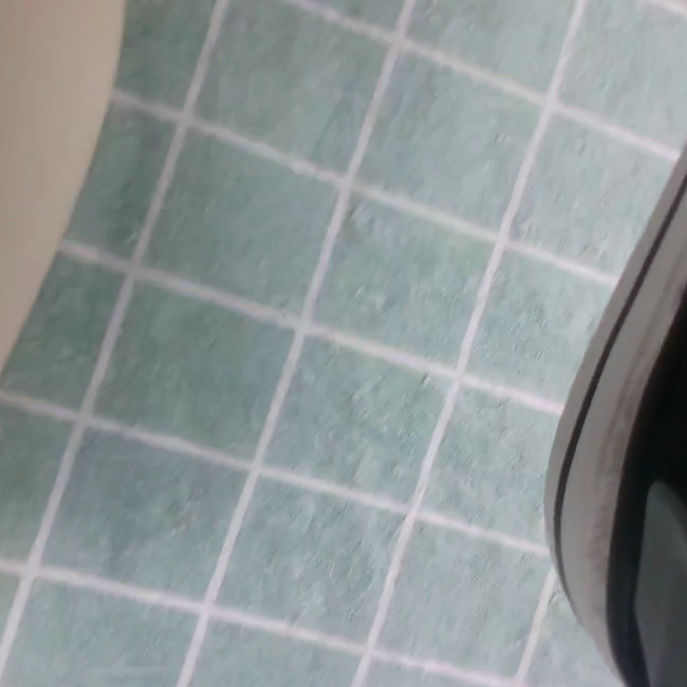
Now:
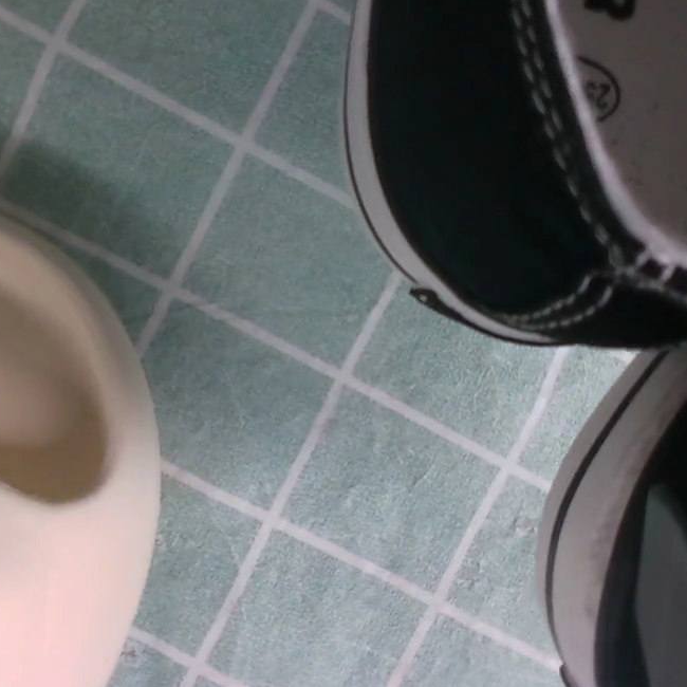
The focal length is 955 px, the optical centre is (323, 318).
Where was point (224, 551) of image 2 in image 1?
[188, 21]
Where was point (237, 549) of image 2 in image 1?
[199, 18]
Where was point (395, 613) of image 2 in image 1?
[356, 70]
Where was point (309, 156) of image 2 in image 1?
out of view
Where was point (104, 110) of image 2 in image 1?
out of view
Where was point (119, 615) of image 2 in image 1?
[101, 38]
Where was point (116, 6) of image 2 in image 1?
out of view
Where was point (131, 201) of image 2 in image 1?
out of view
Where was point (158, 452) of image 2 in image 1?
out of view
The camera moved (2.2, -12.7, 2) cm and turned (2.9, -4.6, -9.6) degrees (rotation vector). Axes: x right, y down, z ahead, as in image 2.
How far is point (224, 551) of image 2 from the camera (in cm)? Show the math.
Same point in image 1: (188, 21)
Lens distortion: small
With the camera's turn undone = (188, 21) rotated by (-2.9, 4.6, 9.6) degrees = (313, 63)
Shift in y = 63 − 551 = -488 px
Pixels from centre = 63 − 318 = -255 px
Depth = (focal length × move down − pixels from centre × move ahead) ÷ shift = (955 × (-12.7) − (-255) × 2) ÷ (-488) = (-12128.5 − (-510)) ÷ (-488) = -11618.5 ÷ (-488) = 23.8 cm
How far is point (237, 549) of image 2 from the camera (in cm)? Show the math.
Same point in image 1: (199, 18)
Lens distortion: small
With the camera's turn undone = (199, 18) rotated by (-2.9, 4.6, 9.6) degrees = (324, 62)
Shift in y = 62 − 549 = -487 px
Pixels from centre = 62 − 318 = -256 px
Depth = (focal length × move down − pixels from centre × move ahead) ÷ shift = (955 × (-12.7) − (-256) × 2) ÷ (-487) = (-12128.5 − (-512)) ÷ (-487) = -11616.5 ÷ (-487) = 23.9 cm
